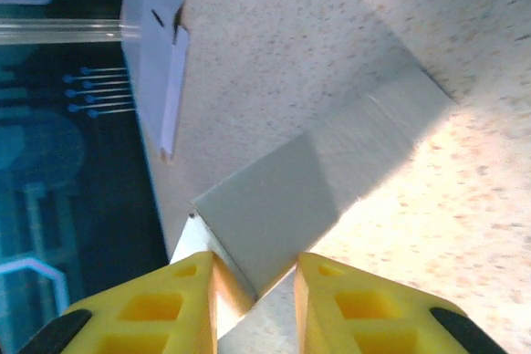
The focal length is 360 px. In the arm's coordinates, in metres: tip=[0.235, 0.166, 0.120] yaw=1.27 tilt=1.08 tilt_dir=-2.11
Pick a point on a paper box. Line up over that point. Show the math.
Paper box: at (275, 213)
Spot straight below the gripper: (502, 186)
Error right in the image ≈ 0.000 m
Error up in the image ≈ 0.016 m (measured in the arm's xy plane; from this camera angle, the point appears below the landing spot)
Image right, in the arm's axes = (cos(yaw), sin(yaw)) = (cos(1.27), sin(1.27)) = (0.296, 0.955)
Image up, in the arm's axes = (-sin(yaw), cos(yaw)) = (-0.955, 0.296)
Move = error right * image right + error up * image up = 0.000 * (0.296, 0.955) + 0.016 * (-0.955, 0.296) = (-0.015, 0.005) m
New position = tip + move = (0.235, 0.166) + (-0.015, 0.005) = (0.220, 0.171) m
Length of the move = sqrt((-0.015)^2 + 0.005^2) = 0.016 m
Lined up before the move (within 0.02 m)? 0.016 < 0.02, so yes
